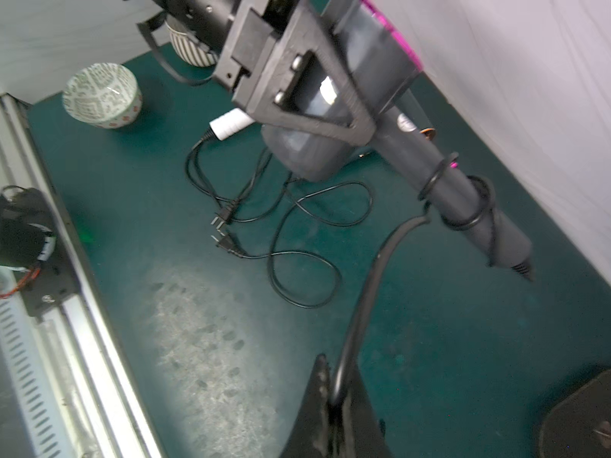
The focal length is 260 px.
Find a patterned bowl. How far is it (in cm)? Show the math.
Pixel: (101, 94)
Edges: (67, 82), (141, 106)
Span in pixels = sqrt((141 - 67)^2 + (106 - 82)^2) = 78 px
True span: about 13.4 cm
Distance = focal length * true span / span in pixels = 260 * 13.4 / 78 = 44.7 cm
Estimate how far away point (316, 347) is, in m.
0.409
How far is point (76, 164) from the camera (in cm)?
48.0
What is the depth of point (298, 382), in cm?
39.4
